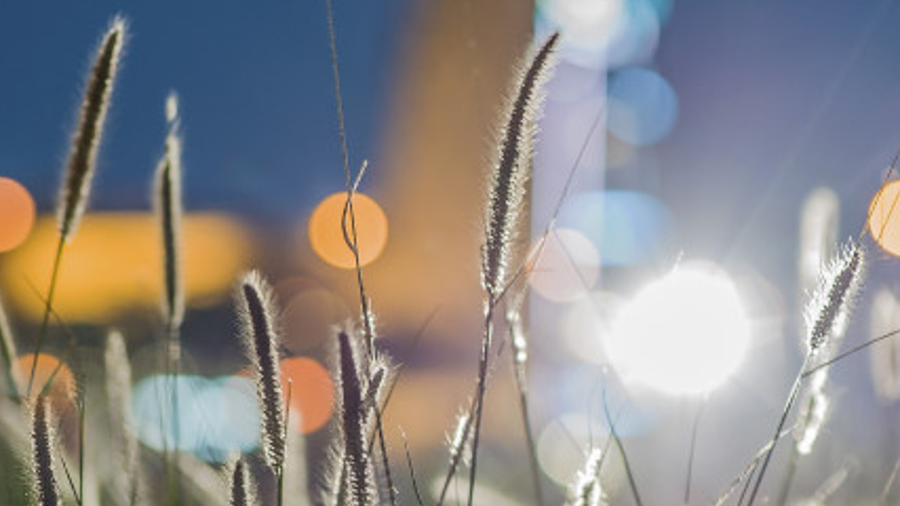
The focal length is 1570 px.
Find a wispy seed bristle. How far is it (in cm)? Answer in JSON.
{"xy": [513, 165], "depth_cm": 49.3}
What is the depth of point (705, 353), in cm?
55.2
